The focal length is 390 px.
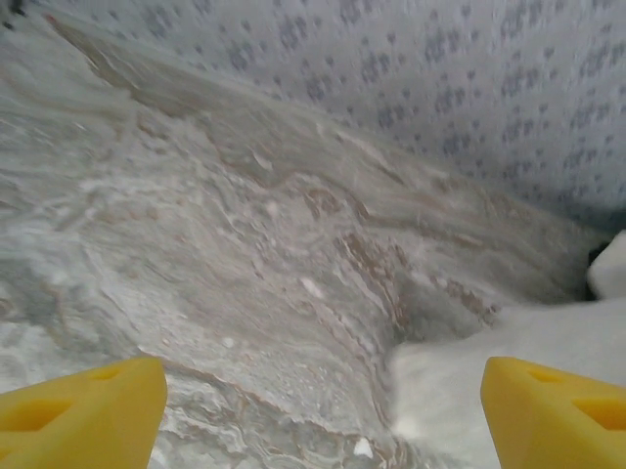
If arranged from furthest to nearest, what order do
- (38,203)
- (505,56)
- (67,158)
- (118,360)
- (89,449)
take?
(505,56), (67,158), (38,203), (118,360), (89,449)

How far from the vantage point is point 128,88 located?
48.7 centimetres

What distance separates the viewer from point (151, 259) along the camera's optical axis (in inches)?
16.03

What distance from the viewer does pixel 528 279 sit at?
0.574 metres

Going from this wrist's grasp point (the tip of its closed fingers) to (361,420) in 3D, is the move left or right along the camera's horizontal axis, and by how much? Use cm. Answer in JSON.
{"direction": "right", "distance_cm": 4.5}

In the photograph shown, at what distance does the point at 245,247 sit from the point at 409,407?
0.852 ft

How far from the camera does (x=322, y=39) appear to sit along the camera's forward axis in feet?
1.598

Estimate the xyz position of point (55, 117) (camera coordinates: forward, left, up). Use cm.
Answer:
(43.8, 30.3, 13.6)

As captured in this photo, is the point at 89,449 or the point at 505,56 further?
the point at 505,56

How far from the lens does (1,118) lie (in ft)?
1.369

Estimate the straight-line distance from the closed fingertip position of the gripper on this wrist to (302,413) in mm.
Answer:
334

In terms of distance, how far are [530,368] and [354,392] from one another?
36.6cm

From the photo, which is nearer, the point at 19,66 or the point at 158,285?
the point at 158,285

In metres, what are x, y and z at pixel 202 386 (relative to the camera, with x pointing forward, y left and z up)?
(0.373, 0.112, -0.148)

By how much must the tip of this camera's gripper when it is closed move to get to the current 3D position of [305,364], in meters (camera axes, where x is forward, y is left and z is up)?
(0.321, 0.014, -0.105)

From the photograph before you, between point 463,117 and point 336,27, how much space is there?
222 millimetres

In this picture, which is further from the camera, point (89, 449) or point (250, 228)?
point (250, 228)

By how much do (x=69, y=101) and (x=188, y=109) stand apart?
0.135 meters

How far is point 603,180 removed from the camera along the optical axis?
0.609 metres

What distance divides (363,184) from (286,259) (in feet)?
0.554

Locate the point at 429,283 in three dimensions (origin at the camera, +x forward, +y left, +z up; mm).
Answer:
(512, -150, -65)

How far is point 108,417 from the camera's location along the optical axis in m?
0.071

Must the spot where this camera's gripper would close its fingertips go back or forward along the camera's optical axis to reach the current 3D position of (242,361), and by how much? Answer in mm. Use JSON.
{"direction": "forward", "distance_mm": 301}

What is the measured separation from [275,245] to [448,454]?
306mm

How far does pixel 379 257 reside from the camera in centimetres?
50.3

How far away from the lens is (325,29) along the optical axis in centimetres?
47.5

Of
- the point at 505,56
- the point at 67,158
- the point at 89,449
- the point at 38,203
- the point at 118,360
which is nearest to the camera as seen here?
the point at 89,449
